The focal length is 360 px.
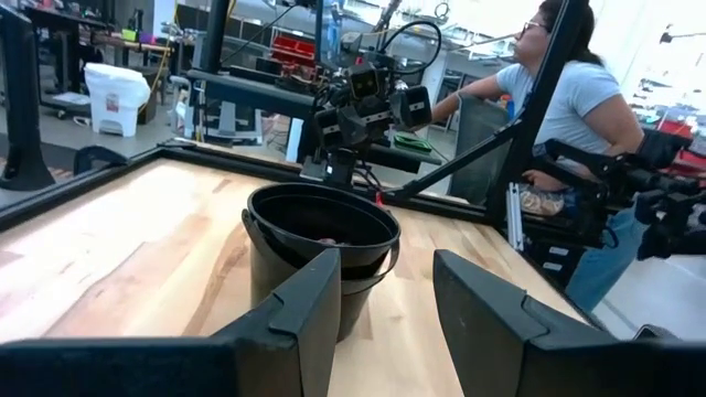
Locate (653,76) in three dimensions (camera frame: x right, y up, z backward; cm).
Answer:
(295.5, 124.6, -351.2)

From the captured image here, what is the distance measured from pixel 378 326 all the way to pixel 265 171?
1.537 feet

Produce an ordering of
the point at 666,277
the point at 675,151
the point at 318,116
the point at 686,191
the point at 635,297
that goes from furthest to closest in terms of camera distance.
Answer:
the point at 666,277, the point at 635,297, the point at 675,151, the point at 686,191, the point at 318,116

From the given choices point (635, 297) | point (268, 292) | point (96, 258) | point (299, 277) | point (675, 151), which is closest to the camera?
point (299, 277)

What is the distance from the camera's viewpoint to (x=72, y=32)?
3.704m

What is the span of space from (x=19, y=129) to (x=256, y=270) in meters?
2.680

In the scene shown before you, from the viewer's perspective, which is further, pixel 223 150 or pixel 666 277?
pixel 666 277

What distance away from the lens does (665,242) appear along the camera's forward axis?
2.234 ft

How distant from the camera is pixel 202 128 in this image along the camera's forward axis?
1.190 m

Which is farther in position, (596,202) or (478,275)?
(596,202)

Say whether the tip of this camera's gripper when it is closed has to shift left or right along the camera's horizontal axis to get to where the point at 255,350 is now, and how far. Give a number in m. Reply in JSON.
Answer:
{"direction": "left", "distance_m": 0.021}

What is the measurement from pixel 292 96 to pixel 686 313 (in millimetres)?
3319

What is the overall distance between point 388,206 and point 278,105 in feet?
1.794

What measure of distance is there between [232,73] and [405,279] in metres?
1.037

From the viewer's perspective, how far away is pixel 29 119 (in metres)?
2.130

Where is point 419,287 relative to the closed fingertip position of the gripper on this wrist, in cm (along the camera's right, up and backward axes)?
(7.5, -9.5, -36.9)

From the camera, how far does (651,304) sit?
267.9cm

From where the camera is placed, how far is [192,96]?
1125 mm

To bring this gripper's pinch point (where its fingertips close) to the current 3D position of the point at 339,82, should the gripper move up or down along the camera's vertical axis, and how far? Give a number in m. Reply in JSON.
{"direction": "up", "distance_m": 0.217}

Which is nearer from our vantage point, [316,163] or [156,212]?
[156,212]

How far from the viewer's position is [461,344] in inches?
3.33

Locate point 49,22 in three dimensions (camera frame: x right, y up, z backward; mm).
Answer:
(-3113, 1819, -3589)

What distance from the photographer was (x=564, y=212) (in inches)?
33.86

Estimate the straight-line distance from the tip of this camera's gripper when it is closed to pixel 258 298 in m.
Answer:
0.256

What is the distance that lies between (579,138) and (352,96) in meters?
0.668

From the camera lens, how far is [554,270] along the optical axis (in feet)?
2.793

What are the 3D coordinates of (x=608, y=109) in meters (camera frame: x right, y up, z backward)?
(0.601, 0.220, -0.843)
